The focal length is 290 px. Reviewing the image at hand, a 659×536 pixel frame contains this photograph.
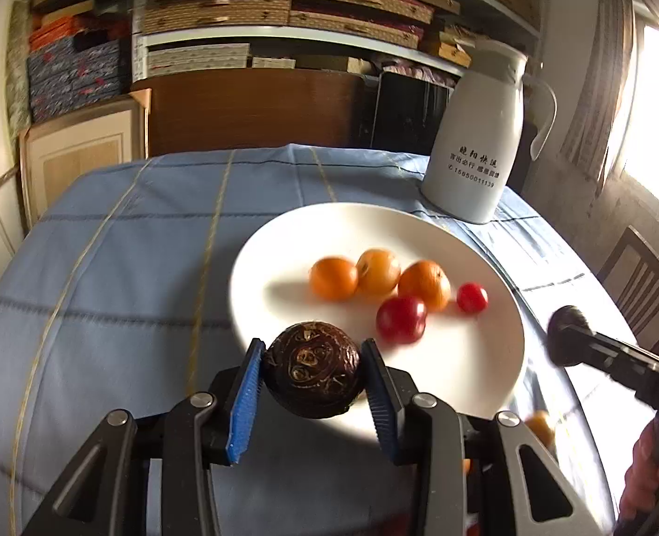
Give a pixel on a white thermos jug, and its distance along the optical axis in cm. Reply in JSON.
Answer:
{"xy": [480, 141], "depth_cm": 34.9}

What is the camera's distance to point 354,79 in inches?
37.48

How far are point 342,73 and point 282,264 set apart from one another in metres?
1.015

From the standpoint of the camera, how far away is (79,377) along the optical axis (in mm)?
144

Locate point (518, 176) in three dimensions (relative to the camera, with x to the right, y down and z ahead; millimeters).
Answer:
(1025, -497, 1248)

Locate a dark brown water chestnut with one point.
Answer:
[312, 370]

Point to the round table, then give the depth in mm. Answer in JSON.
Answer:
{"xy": [107, 272], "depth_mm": 226}

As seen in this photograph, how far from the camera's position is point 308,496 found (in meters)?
0.129

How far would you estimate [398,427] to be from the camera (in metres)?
0.070

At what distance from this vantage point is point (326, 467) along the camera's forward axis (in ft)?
0.477

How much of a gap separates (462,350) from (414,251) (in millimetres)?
130

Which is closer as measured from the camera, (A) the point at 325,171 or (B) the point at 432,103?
(A) the point at 325,171

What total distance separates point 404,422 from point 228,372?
6.3cm

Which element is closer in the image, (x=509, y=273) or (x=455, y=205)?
(x=509, y=273)

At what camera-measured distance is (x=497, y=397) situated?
0.161m

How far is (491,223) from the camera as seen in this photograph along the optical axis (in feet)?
1.456

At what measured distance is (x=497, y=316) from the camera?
0.238 metres

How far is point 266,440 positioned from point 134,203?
35.1 cm

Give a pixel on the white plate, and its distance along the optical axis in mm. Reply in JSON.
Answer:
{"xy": [270, 244], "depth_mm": 252}

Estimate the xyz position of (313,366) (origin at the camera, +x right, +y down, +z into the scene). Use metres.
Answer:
(-0.006, 0.037, 0.104)

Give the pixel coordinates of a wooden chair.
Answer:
(638, 281)

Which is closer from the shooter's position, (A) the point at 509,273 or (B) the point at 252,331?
(B) the point at 252,331
